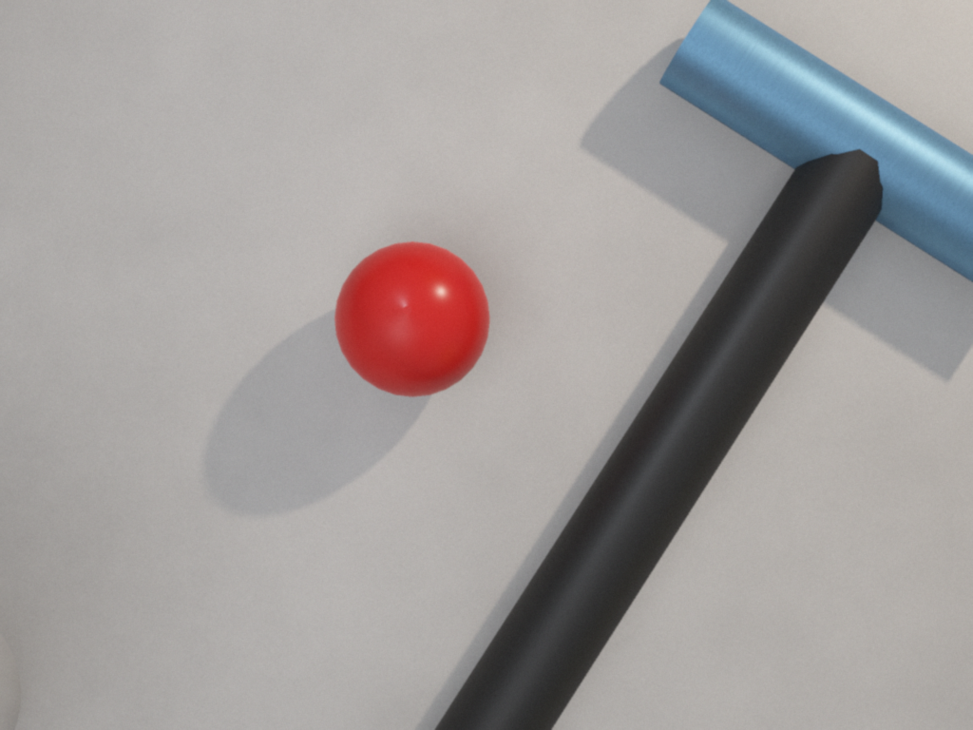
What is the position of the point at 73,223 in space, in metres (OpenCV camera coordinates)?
(-0.113, -0.039, 0.316)

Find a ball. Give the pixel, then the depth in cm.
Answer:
[412,318], 27.5 cm

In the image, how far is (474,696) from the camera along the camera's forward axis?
286 millimetres

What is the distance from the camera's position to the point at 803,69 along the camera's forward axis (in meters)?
0.293

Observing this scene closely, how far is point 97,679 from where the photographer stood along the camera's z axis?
1.008 ft

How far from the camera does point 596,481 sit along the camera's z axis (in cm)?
29.6

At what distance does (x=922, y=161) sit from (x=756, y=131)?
42mm

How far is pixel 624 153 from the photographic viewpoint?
318 millimetres

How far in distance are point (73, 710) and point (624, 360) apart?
17.4 cm

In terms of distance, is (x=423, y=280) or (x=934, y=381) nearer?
(x=423, y=280)

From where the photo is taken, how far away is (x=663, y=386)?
0.294 metres

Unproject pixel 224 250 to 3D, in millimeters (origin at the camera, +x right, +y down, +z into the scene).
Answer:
(-72, -31, 316)

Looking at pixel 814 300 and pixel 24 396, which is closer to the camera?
pixel 814 300

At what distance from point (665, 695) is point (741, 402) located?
0.082 meters

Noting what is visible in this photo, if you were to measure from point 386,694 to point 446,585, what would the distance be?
3.3cm

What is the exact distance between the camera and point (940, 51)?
1.048 feet

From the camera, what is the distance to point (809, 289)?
291 millimetres

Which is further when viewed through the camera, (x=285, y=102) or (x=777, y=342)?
(x=285, y=102)
